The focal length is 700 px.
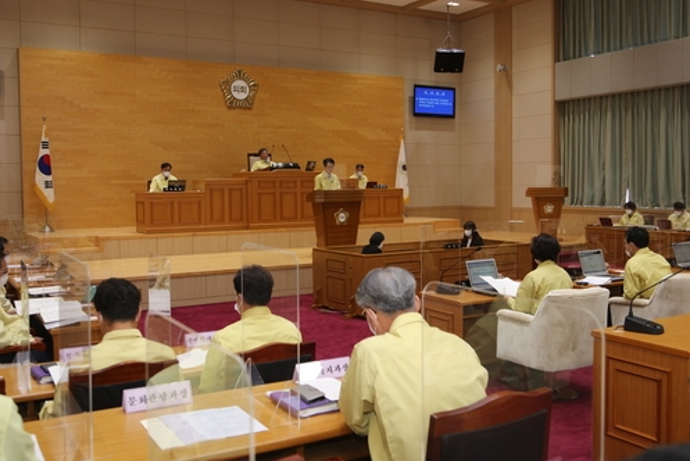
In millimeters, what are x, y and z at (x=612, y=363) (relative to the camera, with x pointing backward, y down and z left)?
(-3511, 659, -1332)

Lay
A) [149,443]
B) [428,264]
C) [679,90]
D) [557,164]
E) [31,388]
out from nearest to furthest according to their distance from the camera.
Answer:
[149,443]
[31,388]
[428,264]
[679,90]
[557,164]

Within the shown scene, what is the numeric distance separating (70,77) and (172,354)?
10.0 m

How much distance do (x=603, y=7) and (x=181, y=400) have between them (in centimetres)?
1253

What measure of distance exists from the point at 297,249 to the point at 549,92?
6.11 meters

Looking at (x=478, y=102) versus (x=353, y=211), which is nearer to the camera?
(x=353, y=211)

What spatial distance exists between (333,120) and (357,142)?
0.68m

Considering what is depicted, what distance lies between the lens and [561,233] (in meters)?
11.2

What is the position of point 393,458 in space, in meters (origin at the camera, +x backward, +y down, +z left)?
(-2.21, 0.72, -0.15)

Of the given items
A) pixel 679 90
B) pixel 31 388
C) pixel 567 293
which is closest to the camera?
pixel 31 388

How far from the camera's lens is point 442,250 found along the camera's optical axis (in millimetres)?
7929

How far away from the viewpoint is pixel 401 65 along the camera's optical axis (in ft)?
48.4

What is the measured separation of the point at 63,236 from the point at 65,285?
7.97 meters

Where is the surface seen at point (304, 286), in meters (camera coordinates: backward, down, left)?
(-9.37, 0.75, 0.54)

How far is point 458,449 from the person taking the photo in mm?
2066

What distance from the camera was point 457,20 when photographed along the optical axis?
49.9 ft

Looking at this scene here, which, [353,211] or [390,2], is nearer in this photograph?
[353,211]

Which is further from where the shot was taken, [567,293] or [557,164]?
[557,164]

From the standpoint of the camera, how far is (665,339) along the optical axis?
3361mm

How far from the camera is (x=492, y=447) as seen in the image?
2114 mm

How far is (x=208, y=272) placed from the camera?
8.60 m

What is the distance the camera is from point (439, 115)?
15222mm

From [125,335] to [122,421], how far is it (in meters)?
0.47
